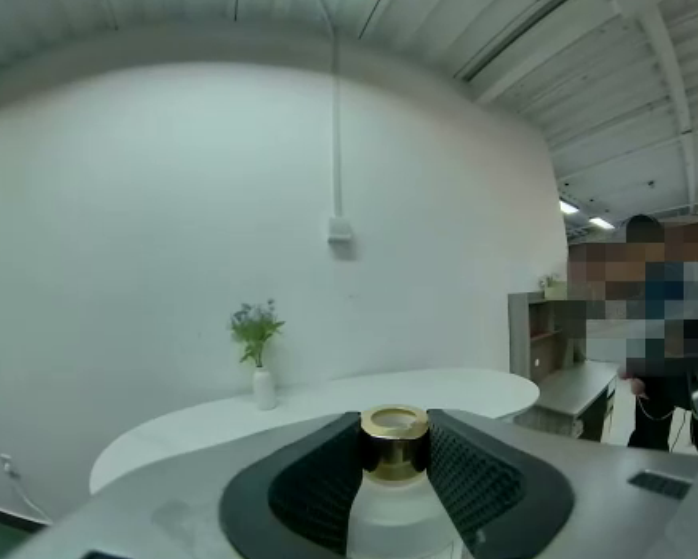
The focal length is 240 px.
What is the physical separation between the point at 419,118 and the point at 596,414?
207.5 cm

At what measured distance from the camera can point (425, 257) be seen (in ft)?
3.29

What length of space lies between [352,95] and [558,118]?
1.72 m

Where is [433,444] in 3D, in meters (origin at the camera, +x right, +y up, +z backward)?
(0.036, -0.074, -0.089)

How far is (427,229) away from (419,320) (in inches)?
15.89

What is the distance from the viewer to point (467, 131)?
3.780 feet

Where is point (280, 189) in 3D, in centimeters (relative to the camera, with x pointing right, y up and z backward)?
(-25.8, 33.5, -87.4)

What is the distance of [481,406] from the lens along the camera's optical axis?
0.50m

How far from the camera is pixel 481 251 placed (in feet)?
3.59

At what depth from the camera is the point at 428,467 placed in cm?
9.0

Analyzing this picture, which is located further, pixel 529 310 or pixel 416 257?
pixel 529 310

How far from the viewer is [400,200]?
3.270 feet

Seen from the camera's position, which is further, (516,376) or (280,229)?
(280,229)

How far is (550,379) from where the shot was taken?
109.0 centimetres

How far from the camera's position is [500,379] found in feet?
2.12

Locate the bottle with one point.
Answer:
[401,539]

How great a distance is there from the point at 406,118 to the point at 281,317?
1.07 m

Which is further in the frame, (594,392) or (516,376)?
(594,392)
